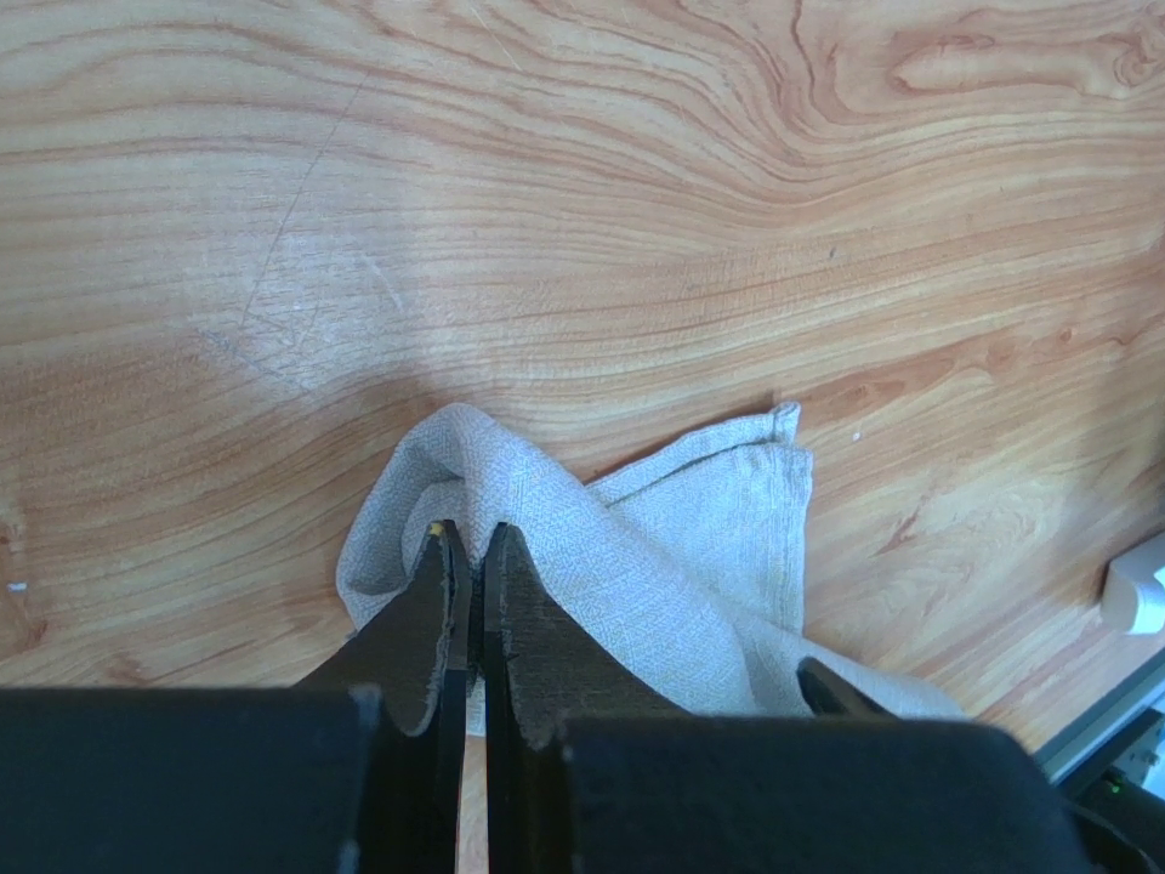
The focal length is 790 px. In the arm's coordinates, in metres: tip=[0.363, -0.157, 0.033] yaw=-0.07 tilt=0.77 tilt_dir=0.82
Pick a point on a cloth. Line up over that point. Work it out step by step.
Cloth: at (669, 544)
Where the gripper would land: (437, 515)
Error right in the image ≈ 0.072 m
Error up in the image ≈ -0.026 m
Image right, in the arm's axes = (cos(yaw), sin(yaw)) = (cos(-0.07), sin(-0.07)) = (0.998, -0.070)
Image up, in the arm's axes = (-sin(yaw), cos(yaw)) = (0.070, 0.998)
Move = error right × image right + error up × image up = 0.072 × (0.998, -0.070) + (-0.026) × (0.070, 0.998) = (0.070, -0.031) m
Target = tip + move = (0.363, -0.157) + (0.070, -0.031) = (0.433, -0.188) m
Distance to move = √(0.070² + (-0.031)²) = 0.077 m
Lined up to begin with (within 0.02 m)? 0.077 ≥ 0.02, so no
